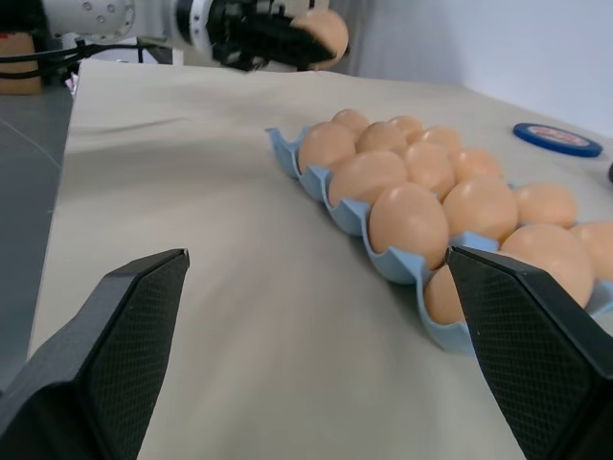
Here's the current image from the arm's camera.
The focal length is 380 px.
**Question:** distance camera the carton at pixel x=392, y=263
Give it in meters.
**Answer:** 0.185

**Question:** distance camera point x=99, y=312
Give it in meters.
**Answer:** 0.065

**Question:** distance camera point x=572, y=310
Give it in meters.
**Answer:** 0.066

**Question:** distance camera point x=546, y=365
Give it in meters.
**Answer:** 0.064

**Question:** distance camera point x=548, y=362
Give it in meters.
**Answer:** 0.063

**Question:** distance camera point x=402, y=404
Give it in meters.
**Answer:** 0.149

